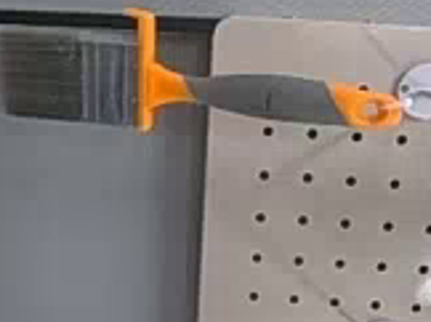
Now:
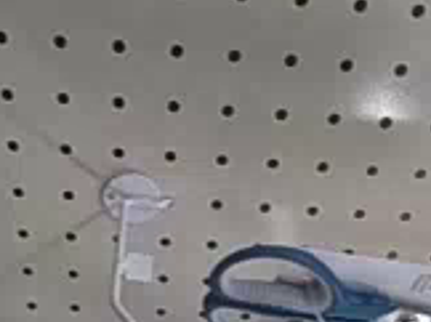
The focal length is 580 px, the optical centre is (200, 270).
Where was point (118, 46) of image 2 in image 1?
[387, 226]
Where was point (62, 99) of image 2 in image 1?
[339, 264]
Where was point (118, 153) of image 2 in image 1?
[375, 305]
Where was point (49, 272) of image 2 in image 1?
out of view
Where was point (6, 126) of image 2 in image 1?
[293, 284]
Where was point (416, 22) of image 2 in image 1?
out of view
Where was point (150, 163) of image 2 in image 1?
[399, 313]
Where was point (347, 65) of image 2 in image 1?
out of view
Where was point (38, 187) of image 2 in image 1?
out of view
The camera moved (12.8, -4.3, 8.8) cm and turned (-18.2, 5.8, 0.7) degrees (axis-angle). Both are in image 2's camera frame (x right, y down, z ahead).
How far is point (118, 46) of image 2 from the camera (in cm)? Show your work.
Match in image 1: (387, 226)
Lens distortion: small
Without the rotation = (387, 226) rotated by (18.2, -5.8, -0.7) degrees = (334, 31)
Disparity in x = 334 − 118 = 216 px
Pixels from centre = 334 − 200 = 134 px
Depth = (focal length × move right − pixels from centre × move ahead) ÷ disparity = (580 × 12.8 − 134 × 8.8) ÷ 216 = (7424 − 1179.2) ÷ 216 = 6244.8 ÷ 216 = 28.9 cm
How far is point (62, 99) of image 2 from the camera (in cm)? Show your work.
Match in image 1: (339, 264)
Lens distortion: small
Without the rotation = (339, 264) rotated by (18.2, -5.8, -0.7) degrees = (282, 73)
Disparity in x = 282 − 62 = 220 px
Pixels from centre = 282 − 200 = 82 px
Depth = (focal length × move right − pixels from centre × move ahead) ÷ disparity = (580 × 12.8 − 82 × 8.8) ÷ 220 = (7424 − 721.6) ÷ 220 = 6702.4 ÷ 220 = 30.5 cm
